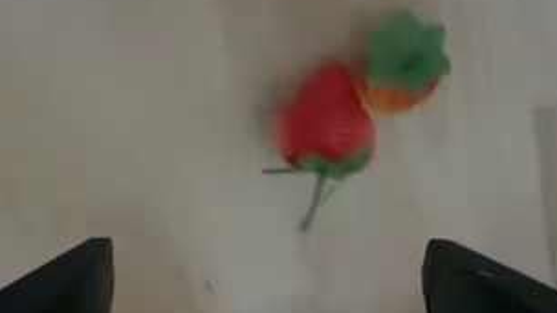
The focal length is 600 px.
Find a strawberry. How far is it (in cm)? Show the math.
Location: (327, 127)
Opposite edges: (283, 110), (351, 172)
Span in pixels = √((351 - 283)² + (172 - 110)²) = 92 px
Real span ≈ 3.0 cm
Depth = focal length · real span / span in pixels = 600 · 3.0 / 92 = 19.6 cm
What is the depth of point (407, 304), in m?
0.24
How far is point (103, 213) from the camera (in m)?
0.22
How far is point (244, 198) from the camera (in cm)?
22.0
